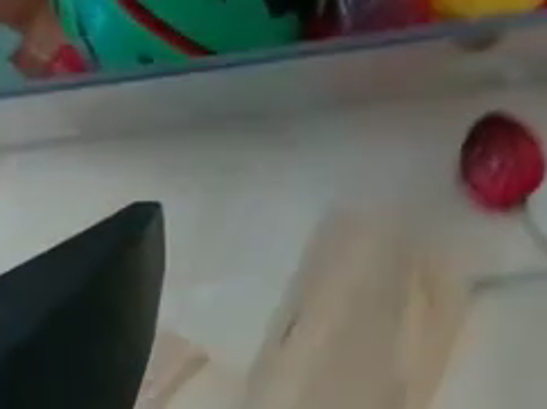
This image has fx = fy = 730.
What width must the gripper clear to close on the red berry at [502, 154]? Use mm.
20 millimetres
